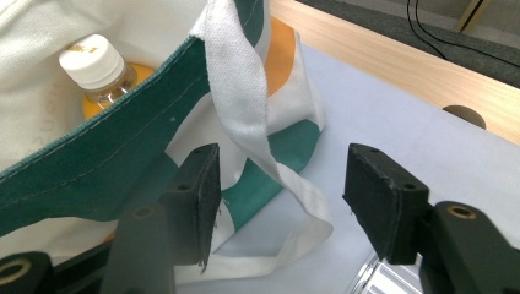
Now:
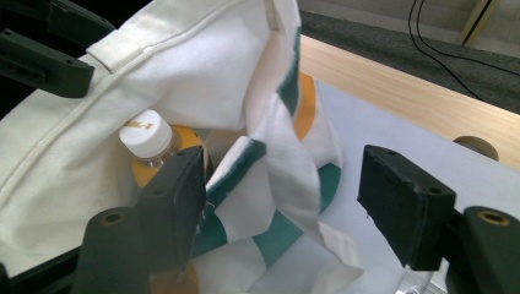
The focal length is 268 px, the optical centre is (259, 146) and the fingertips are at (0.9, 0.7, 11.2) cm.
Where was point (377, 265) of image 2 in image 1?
[350, 229]
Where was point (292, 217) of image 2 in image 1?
[239, 137]
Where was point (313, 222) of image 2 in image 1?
[262, 146]
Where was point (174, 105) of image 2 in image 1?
[130, 38]
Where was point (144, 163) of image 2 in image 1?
[92, 97]
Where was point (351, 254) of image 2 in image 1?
[319, 207]
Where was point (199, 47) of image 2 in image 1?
out of view
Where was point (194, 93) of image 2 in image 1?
[152, 23]
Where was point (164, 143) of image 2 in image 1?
[113, 74]
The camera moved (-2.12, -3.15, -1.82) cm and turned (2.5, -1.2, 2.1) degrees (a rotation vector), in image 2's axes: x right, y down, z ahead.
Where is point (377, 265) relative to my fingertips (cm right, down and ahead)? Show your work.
Match in image 1: (350, 229)
Lens distortion: small
Corrected for the turn = (350, 229) rotated by (-2.5, 1.2, -2.1) degrees = (361, 239)
Shift in y = 239 - 265 = -26 px
Pixels from centre = 239 - 146 = 93 px
Depth = (focal length * move down - pixels from centre * move ahead) / shift = (268 * (-3.15) - 93 * (-1.82)) / (-26) = (-844.2 - (-169.26)) / (-26) = -674.94 / (-26) = 26.0 cm
Right of the camera: about 11.5 cm
Down from the camera: about 11.7 cm
From the fingertips = (right, down, depth) - fingertips = (11.5, 11.7, 26.0) - (0.9, 0.7, 11.2) = (10.6, 11.0, 14.8) cm
Between the fingers? no
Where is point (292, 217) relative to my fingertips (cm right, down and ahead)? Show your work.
Match in image 1: (239, 137)
Lens distortion: small
Corrected for the turn = (239, 137) rotated by (-2.5, 1.2, -2.1) degrees = (245, 149)
Shift in y = 149 - 217 = -68 px
Pixels from centre = 149 - 146 = 3 px
Depth = (focal length * move down - pixels from centre * move ahead) / shift = (268 * (-3.15) - 3 * (-1.82)) / (-68) = (-844.2 - (-5.46)) / (-68) = -838.74 / (-68) = 12.3 cm
Right of the camera = (x - centre x) * depth / focal length = (292 - 259) * 12.3 / 268 = 1.5 cm
Down from the camera = (y - centre y) * depth / focal length = (217 - 146) * 12.3 / 268 = 3.3 cm
From the fingertips = (right, down, depth) - fingertips = (1.5, 3.3, 12.3) - (0.9, 0.7, 11.2) = (0.6, 2.6, 1.1) cm
Between the fingers? no
